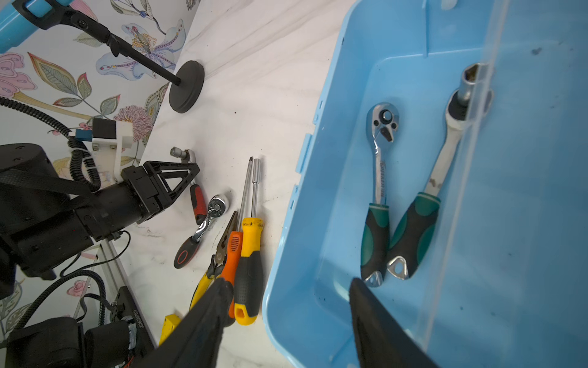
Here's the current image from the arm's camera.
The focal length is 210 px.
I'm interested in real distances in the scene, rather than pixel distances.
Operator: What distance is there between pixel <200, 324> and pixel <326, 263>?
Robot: 16.1 centimeters
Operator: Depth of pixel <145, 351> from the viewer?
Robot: 34.1 centimeters
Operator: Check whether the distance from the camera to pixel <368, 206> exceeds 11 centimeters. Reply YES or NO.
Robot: YES
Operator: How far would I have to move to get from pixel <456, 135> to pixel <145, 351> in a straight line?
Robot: 51.0 centimeters
